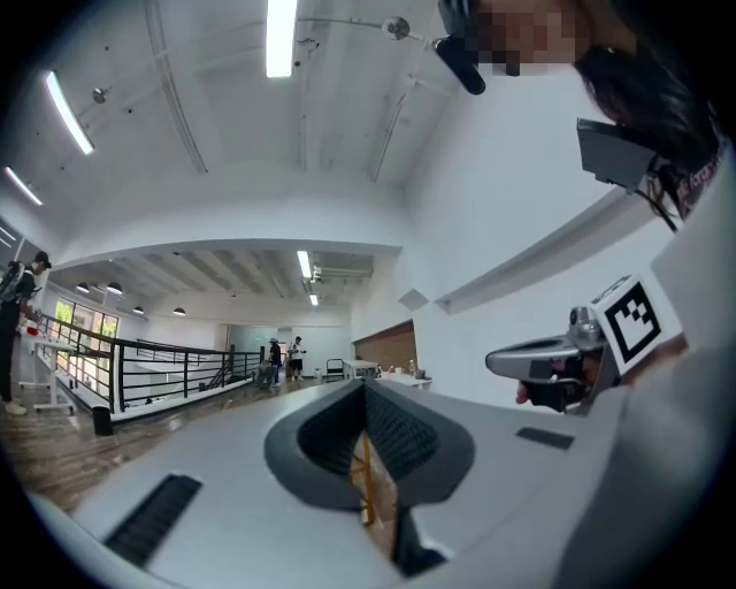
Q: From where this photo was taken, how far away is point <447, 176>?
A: It's 1.29 meters away.
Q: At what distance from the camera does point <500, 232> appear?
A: Somewhere near 0.86 meters.
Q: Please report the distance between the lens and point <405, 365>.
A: The depth is 2.48 meters.
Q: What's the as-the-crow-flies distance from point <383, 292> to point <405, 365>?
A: Around 1.34 meters, point to point.
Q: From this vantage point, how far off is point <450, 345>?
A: Roughly 1.47 meters from the viewpoint.
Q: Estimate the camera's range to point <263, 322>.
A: 5.86 meters or so.
